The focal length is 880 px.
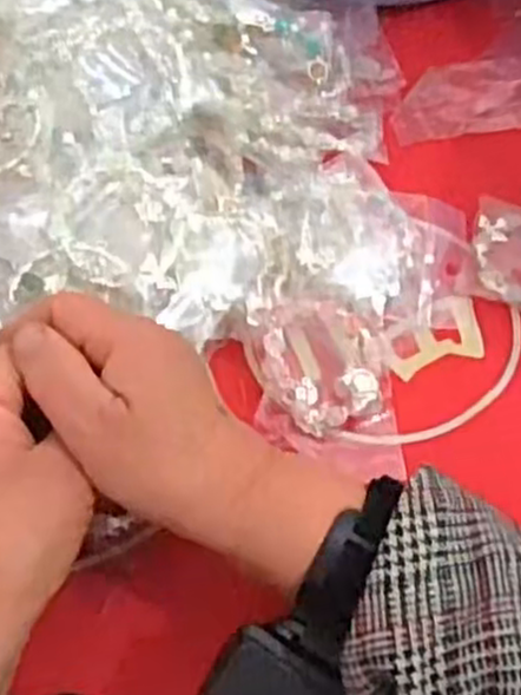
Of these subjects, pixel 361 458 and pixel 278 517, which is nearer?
pixel 278 517

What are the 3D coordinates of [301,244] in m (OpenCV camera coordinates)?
(0.021, -0.052, 0.438)

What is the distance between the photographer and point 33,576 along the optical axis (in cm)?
30.5

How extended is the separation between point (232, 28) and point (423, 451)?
27.9 centimetres

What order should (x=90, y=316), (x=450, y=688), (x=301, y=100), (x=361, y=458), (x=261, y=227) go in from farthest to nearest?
(x=301, y=100), (x=261, y=227), (x=361, y=458), (x=90, y=316), (x=450, y=688)

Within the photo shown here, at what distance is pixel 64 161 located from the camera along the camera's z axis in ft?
1.407

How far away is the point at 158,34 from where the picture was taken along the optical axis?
0.451 meters

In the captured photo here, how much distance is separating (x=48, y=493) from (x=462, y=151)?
317mm

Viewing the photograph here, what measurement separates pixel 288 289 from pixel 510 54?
0.253 meters

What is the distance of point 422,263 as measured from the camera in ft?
1.465

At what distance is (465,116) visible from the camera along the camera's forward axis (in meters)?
0.521

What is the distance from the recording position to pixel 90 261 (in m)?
0.412

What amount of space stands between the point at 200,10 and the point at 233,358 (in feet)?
0.719

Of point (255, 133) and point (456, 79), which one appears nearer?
point (255, 133)

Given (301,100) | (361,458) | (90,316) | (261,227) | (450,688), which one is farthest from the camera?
(301,100)

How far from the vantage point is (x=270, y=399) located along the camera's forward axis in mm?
417

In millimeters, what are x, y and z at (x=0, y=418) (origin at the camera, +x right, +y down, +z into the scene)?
(-90, 24, 317)

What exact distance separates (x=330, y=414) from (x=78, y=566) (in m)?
0.127

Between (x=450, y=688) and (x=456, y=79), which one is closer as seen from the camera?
(x=450, y=688)

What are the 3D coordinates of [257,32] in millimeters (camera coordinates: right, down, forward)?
(-2, -190, 524)

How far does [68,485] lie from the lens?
1.038 feet

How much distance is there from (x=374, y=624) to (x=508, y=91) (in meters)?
0.364

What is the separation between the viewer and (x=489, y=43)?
56.9 cm
